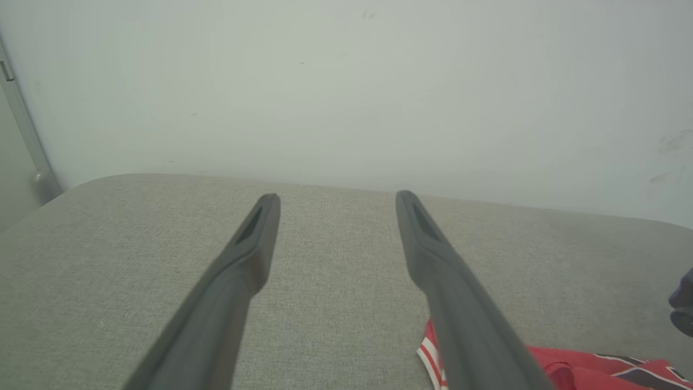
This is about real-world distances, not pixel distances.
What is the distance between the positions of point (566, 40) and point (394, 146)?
1.217 ft

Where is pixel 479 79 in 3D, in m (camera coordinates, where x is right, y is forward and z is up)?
(0.255, 0.545, 0.222)

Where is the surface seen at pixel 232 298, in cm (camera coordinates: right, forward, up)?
(-2.6, 7.0, -2.4)

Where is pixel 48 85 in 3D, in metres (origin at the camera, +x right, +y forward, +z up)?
(-0.599, 0.561, 0.219)

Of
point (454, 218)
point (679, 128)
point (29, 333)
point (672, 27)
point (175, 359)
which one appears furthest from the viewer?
point (679, 128)

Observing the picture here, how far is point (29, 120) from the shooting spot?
1.964ft

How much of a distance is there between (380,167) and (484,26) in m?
0.325

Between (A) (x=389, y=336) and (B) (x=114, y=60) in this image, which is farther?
(B) (x=114, y=60)

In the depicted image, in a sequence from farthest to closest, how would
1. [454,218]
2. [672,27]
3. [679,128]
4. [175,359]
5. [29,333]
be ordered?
1. [679,128]
2. [672,27]
3. [454,218]
4. [29,333]
5. [175,359]

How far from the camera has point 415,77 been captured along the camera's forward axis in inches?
21.39

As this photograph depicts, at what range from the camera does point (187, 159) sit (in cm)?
64.3

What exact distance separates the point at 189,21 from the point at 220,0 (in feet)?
0.232

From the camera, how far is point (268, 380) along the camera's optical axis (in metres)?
0.216

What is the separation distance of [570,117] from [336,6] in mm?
520

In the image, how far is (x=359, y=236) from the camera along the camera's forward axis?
0.364 m

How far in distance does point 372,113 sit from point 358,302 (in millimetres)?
401

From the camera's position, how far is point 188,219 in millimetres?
365

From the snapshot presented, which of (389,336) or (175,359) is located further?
(389,336)

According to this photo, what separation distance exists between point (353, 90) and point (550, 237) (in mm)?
407

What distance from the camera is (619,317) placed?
0.958ft

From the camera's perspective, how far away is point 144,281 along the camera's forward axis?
0.913 ft

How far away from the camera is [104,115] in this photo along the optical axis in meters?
0.593

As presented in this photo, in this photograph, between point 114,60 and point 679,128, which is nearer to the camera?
point 114,60
